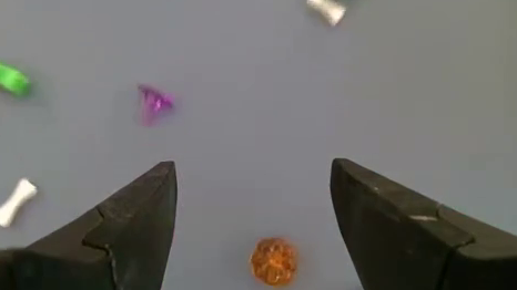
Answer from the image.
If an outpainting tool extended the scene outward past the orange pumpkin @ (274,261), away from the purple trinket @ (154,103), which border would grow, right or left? right
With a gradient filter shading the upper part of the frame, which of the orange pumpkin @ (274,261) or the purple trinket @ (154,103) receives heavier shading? the purple trinket
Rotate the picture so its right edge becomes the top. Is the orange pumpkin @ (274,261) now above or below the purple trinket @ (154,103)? above
